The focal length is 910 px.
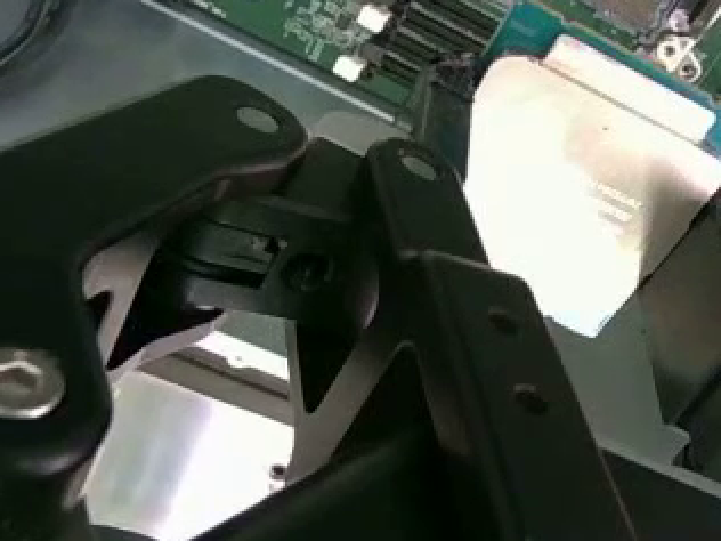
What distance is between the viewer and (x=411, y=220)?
0.103 meters

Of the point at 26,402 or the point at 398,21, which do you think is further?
the point at 398,21

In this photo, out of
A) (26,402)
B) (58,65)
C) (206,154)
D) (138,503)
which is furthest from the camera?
(138,503)

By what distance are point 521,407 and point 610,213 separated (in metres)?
0.080

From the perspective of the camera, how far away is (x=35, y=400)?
0.225 ft

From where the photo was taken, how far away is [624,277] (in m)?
0.151

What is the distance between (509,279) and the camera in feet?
0.307

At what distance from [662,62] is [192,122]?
0.235 metres

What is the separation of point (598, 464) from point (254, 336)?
5.56 inches

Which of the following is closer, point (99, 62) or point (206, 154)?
point (206, 154)

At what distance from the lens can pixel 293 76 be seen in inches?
12.65

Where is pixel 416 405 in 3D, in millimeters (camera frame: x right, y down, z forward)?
(6, 13, 87)

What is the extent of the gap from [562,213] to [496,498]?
9.0 cm

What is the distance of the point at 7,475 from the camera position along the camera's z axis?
0.211ft

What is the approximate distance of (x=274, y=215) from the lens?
107mm

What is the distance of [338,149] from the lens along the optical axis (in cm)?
12.1

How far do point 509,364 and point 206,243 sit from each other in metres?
0.041

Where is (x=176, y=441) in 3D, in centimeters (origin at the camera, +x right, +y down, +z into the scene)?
(-7.8, 7.4, 41.4)

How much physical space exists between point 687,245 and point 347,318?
0.218ft

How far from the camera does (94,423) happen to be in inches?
2.72

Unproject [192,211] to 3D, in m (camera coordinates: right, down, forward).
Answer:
(-0.017, -0.006, 0.098)

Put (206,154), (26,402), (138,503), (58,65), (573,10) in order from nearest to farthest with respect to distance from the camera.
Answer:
(26,402) < (206,154) < (58,65) < (573,10) < (138,503)

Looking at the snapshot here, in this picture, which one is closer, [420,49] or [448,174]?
[448,174]
